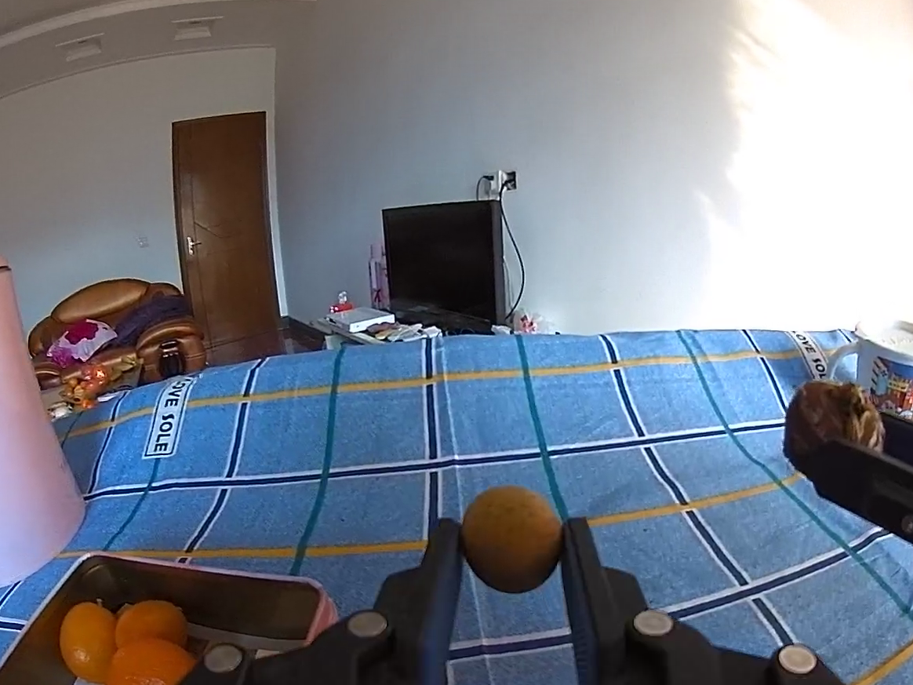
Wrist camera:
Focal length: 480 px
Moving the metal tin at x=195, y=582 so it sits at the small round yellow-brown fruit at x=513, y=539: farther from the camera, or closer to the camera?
Closer.
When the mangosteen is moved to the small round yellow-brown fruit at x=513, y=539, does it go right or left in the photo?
Left.
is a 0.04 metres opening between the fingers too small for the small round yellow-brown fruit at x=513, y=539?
Nope.
